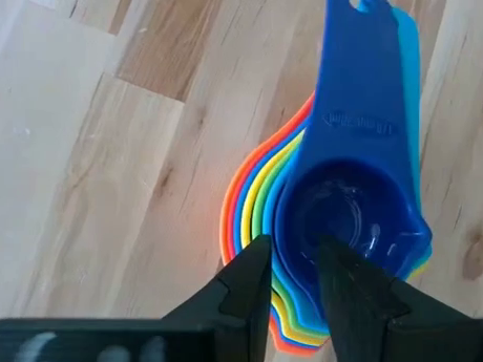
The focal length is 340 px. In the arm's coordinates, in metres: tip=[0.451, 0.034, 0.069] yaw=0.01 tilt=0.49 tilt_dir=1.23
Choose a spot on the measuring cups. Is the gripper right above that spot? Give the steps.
Measuring cups: at (275, 219)
Where the gripper would land: (290, 249)
Gap right in the picture ~ -0.006 m
Gap up in the picture ~ 0.010 m
Picture right, in the arm's axes = (cos(yaw), sin(yaw)) = (cos(0.01), sin(0.01)) = (1.000, 0.010)
Picture up, in the arm's axes = (-sin(yaw), cos(yaw)) = (-0.010, 1.000)
Move = gap right * picture right + gap up * picture up = -0.006 * (1.000, 0.010) + 0.010 * (-0.010, 1.000) = (-0.006, 0.010) m
Goal = tip + move = (0.451, 0.034) + (-0.006, 0.010) = (0.445, 0.044) m
Length of the move = sqrt((-0.006)**2 + 0.010**2) = 0.012 m
Lined up (within 0.02 m)? 0.012 < 0.02, so yes
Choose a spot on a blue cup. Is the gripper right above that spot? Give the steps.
Blue cup: at (350, 210)
Where the gripper would land: (290, 249)
Gap right in the picture ~ 0.026 m
Gap up in the picture ~ 0.014 m
Picture right, in the arm's axes = (cos(yaw), sin(yaw)) = (cos(0.01), sin(0.01)) = (1.000, 0.010)
Picture up, in the arm's axes = (-sin(yaw), cos(yaw)) = (-0.010, 1.000)
Move = gap right * picture right + gap up * picture up = 0.026 * (1.000, 0.010) + 0.014 * (-0.010, 1.000) = (0.026, 0.014) m
Goal = tip + move = (0.451, 0.034) + (0.026, 0.014) = (0.477, 0.048) m
Length of the move = sqrt(0.026**2 + 0.014**2) = 0.030 m
Lined up (within 0.02 m)? 0.030 >= 0.02, so no
